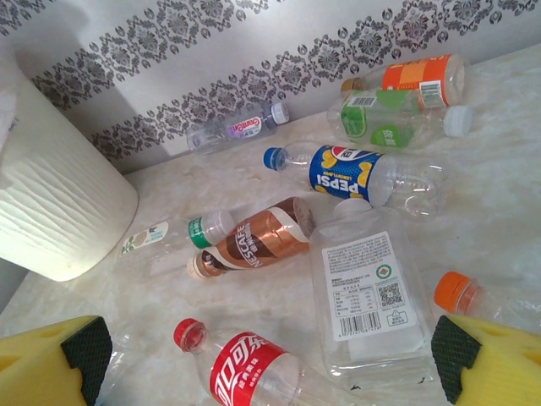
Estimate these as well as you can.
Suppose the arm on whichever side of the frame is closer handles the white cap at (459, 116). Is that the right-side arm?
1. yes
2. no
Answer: 1. yes
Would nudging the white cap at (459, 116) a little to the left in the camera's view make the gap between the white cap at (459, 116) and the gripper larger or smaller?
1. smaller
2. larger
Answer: 1. smaller
